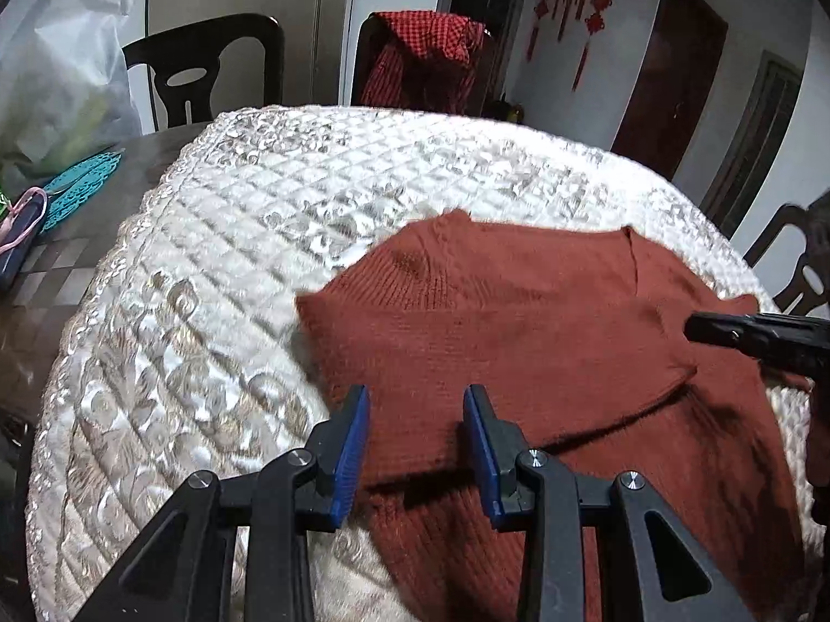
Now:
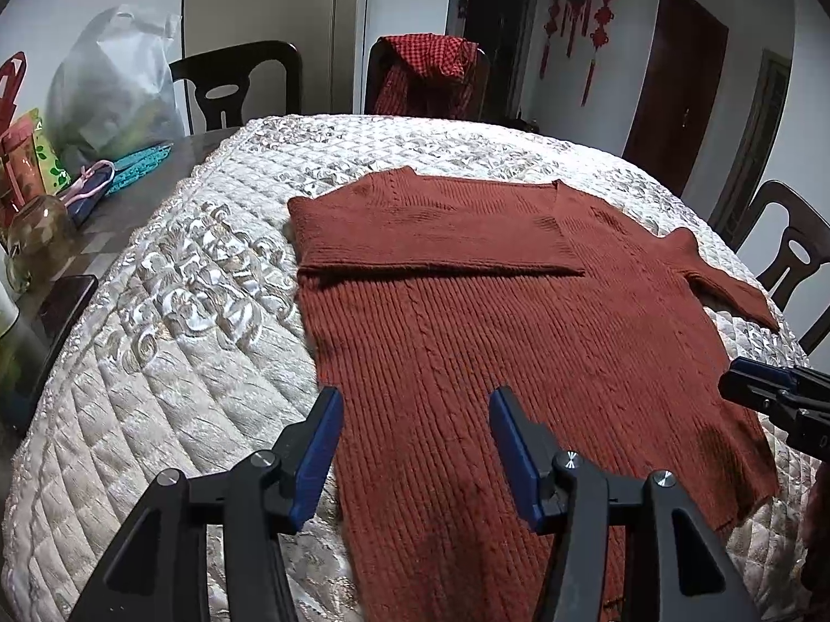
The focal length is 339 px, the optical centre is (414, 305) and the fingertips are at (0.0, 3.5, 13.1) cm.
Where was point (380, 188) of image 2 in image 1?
[437, 261]
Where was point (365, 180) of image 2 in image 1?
[408, 239]
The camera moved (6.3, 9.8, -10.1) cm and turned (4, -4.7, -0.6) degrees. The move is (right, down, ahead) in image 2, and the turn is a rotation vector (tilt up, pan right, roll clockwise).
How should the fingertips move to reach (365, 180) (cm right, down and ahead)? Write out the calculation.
Same point in image 1: (408, 239)
Lens distortion: too large to triangulate
Depth by eye ~ 32.0 cm
Right of the camera ~ -4.9 cm
Down from the camera ~ -12.5 cm
From the fingertips = (right, down, depth) - fingertips = (-4.9, -12.5, 32.0) - (0.0, 3.5, 13.1) = (-4.9, -16.0, 18.9) cm
Between the fingers? no
